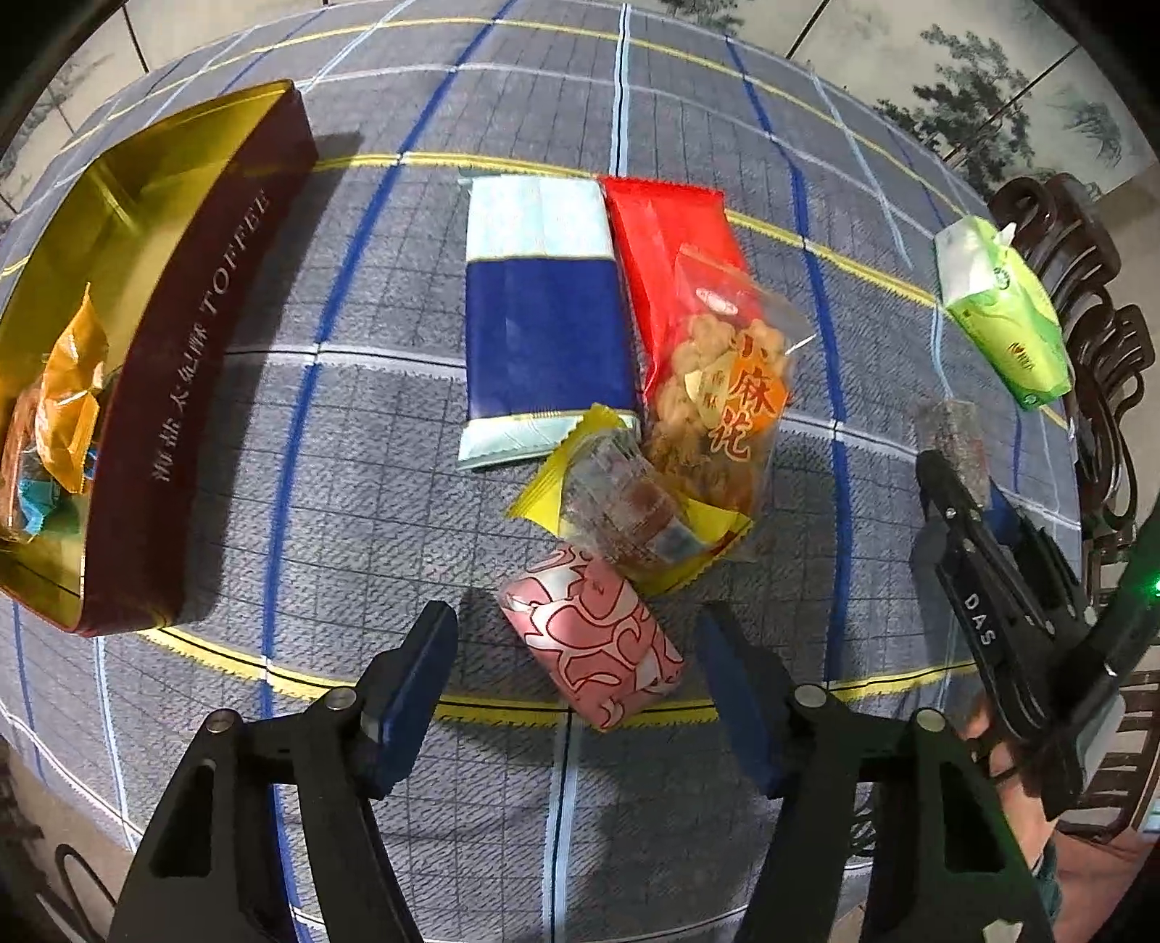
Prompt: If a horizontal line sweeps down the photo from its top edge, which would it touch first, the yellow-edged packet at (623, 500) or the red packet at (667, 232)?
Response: The red packet.

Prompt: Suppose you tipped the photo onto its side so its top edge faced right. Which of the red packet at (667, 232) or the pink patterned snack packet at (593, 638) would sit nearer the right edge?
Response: The red packet.

